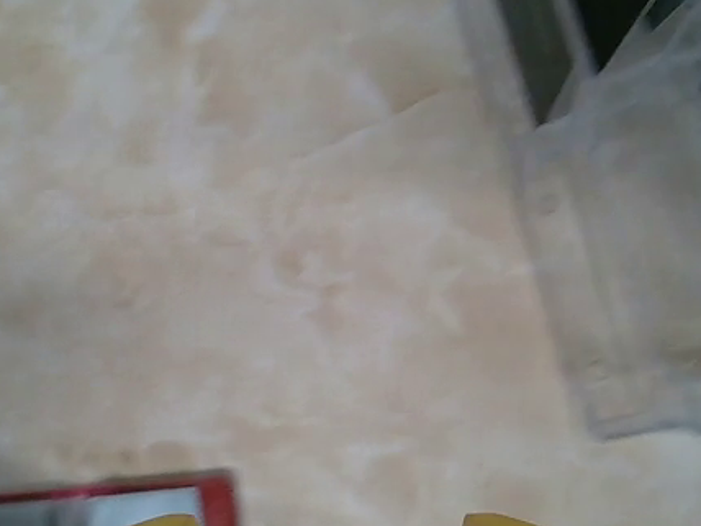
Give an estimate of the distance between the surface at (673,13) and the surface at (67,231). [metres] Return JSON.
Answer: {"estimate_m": 0.265}
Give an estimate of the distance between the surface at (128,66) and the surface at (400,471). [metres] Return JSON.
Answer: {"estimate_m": 0.226}
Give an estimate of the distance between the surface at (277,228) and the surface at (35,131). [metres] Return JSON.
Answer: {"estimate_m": 0.151}
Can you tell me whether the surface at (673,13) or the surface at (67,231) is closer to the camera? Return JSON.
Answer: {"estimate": "surface at (673,13)"}
